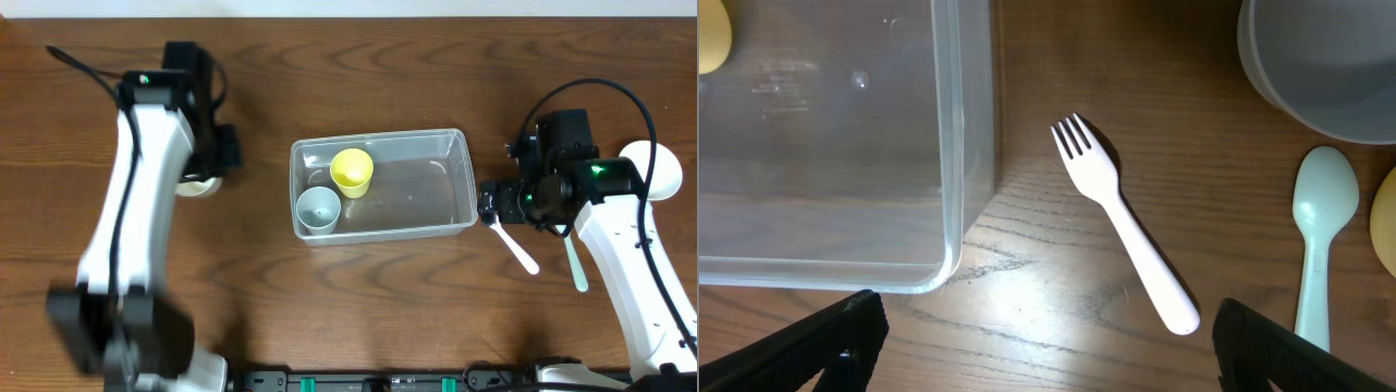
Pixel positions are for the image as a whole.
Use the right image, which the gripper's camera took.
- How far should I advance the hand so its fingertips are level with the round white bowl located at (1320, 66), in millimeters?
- 132 millimeters
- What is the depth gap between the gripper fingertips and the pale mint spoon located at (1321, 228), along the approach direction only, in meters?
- 0.105 meters
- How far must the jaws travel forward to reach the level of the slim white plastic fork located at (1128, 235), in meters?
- 0.121 meters
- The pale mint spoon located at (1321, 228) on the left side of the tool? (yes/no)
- no
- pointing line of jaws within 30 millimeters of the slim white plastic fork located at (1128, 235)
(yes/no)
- no
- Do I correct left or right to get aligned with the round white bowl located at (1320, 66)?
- right
